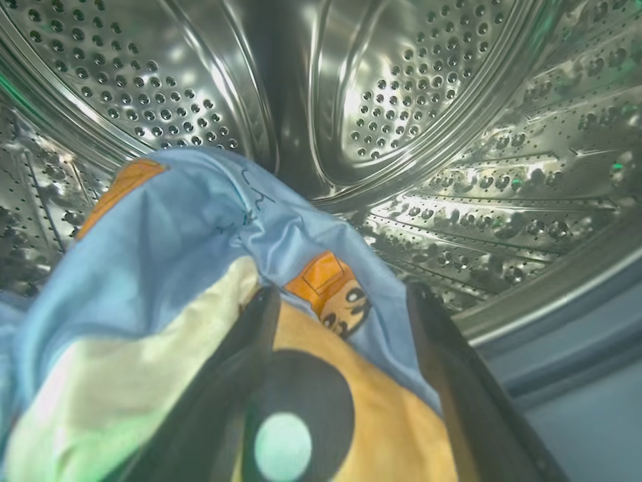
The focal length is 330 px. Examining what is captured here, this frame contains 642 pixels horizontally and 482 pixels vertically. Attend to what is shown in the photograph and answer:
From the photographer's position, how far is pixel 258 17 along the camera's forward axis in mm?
281

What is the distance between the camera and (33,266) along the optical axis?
9.52 inches

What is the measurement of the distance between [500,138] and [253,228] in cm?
28.6

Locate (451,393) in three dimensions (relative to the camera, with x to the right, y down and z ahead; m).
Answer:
(0.028, 0.033, 0.065)

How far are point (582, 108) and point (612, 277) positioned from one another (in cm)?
20.9

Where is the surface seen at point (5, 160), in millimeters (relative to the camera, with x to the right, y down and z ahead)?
(-248, -63, 269)

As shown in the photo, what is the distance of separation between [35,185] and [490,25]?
1.409 ft

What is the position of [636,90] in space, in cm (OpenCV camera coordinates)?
(22.7, -11.0, 21.0)

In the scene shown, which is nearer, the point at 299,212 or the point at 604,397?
the point at 604,397

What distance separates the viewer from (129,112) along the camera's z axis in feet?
1.13

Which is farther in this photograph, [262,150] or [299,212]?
[262,150]

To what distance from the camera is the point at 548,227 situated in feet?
0.79

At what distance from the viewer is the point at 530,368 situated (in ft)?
0.37

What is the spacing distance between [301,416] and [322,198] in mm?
335

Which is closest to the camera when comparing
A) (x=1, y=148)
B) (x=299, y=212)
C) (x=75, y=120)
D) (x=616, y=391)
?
(x=616, y=391)

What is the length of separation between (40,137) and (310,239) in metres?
0.31

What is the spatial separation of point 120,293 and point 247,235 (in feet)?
0.17

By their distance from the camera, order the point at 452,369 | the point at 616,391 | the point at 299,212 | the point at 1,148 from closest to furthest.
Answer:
the point at 452,369
the point at 616,391
the point at 299,212
the point at 1,148

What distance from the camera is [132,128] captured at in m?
0.35

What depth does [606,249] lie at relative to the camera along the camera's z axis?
114 mm

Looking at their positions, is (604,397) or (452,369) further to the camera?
(604,397)

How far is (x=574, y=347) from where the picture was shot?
4.18 inches

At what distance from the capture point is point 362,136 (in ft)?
1.22
